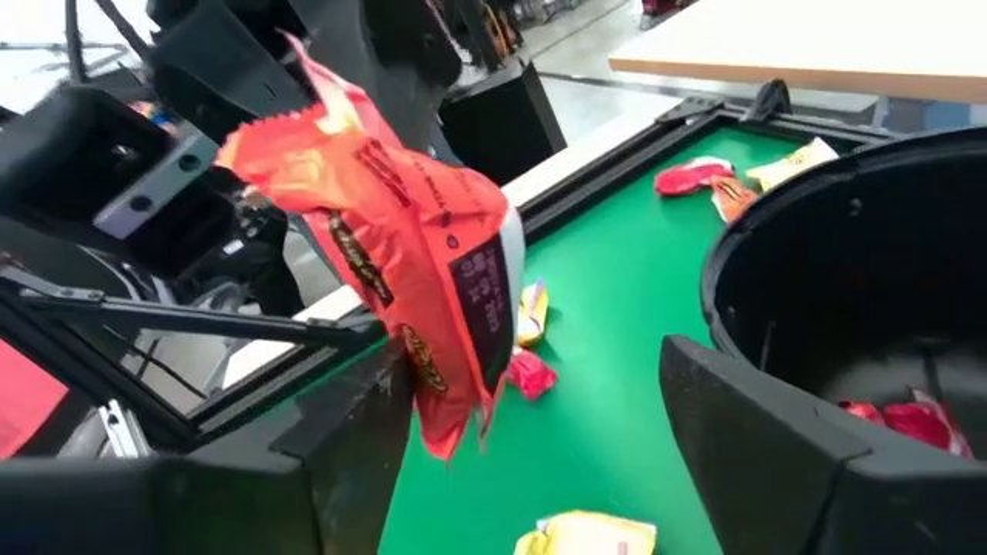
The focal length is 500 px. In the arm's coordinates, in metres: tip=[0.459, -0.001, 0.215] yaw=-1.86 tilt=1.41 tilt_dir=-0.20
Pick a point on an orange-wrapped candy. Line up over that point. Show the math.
Orange-wrapped candy: at (412, 221)
Spot straight below the gripper: (540, 359)
Gap right in the image ~ -0.004 m
Gap up in the image ~ -0.008 m (measured in the arm's xy plane; from this camera angle, the point appears above the landing spot)
Image right, in the arm's axes = (cos(yaw), sin(yaw)) = (cos(-1.86), sin(-1.86)) = (-0.285, -0.958)
Image up, in the arm's axes = (-sin(yaw), cos(yaw)) = (0.958, -0.285)
Move = gap right * image right + gap up * image up = -0.004 * (-0.285, -0.958) + (-0.008) * (0.958, -0.285) = (-0.007, 0.006) m
Goal = tip + move = (0.459, -0.001) + (-0.007, 0.006) = (0.452, 0.005) m
Length of the move = sqrt((-0.007)**2 + 0.006**2) = 0.009 m
Lined up before moving (within 0.02 m)? 0.009 < 0.02, so yes
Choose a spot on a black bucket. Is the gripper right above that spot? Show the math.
Black bucket: at (844, 275)
Spot straight below the gripper: (540, 359)
Gap right in the image ~ 0.125 m
Gap up in the image ~ 0.141 m
Image right, in the arm's axes = (cos(yaw), sin(yaw)) = (cos(-1.86), sin(-1.86)) = (-0.285, -0.958)
Image up, in the arm's axes = (-sin(yaw), cos(yaw)) = (0.958, -0.285)
Move = gap right * image right + gap up * image up = 0.125 * (-0.285, -0.958) + 0.141 * (0.958, -0.285) = (0.099, -0.160) m
Goal = tip + move = (0.459, -0.001) + (0.099, -0.160) = (0.558, -0.161) m
Length of the move = sqrt(0.099**2 + (-0.160)**2) = 0.188 m
Lined up (within 0.02 m)? 0.188 >= 0.02, so no
